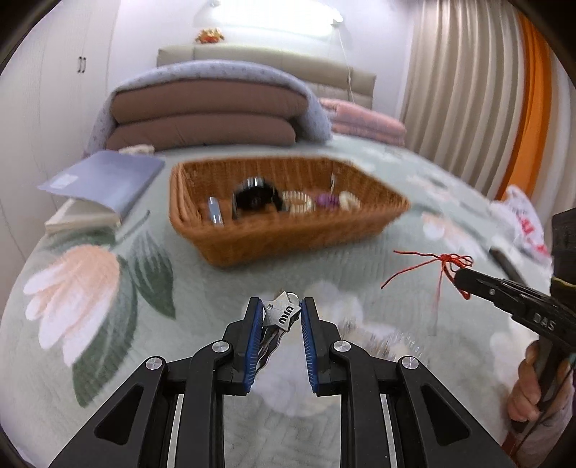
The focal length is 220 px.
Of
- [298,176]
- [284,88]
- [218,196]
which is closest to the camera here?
[218,196]

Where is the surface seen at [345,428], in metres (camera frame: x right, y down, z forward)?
(0.018, 0.052, 0.046)

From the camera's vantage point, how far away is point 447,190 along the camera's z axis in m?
0.655

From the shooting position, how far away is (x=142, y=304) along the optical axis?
6.51 inches

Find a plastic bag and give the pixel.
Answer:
(522,212)

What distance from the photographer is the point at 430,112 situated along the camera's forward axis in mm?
1453

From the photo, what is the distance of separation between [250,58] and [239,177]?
1.580m

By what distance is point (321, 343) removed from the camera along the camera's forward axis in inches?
3.23

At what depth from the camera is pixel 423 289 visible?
0.738 ft

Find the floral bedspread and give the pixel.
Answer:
(90, 288)

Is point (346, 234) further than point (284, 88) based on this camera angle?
No

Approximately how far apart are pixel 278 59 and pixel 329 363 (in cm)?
189.4

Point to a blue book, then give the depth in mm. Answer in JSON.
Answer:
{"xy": [108, 180], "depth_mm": 276}

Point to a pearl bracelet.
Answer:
(297, 205)

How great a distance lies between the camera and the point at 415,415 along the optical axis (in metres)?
0.041

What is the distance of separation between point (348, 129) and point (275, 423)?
1464 millimetres

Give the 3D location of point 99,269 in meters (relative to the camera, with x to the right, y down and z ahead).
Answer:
(-0.204, 0.026, 0.183)

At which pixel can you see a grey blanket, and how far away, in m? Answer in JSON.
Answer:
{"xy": [316, 118], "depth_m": 0.707}

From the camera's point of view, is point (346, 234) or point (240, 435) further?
point (346, 234)

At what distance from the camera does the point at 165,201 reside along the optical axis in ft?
1.015

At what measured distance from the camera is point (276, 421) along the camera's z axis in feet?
0.366

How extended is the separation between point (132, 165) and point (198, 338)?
39.6cm

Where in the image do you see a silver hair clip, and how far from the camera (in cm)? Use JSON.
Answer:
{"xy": [282, 314], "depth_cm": 11.3}
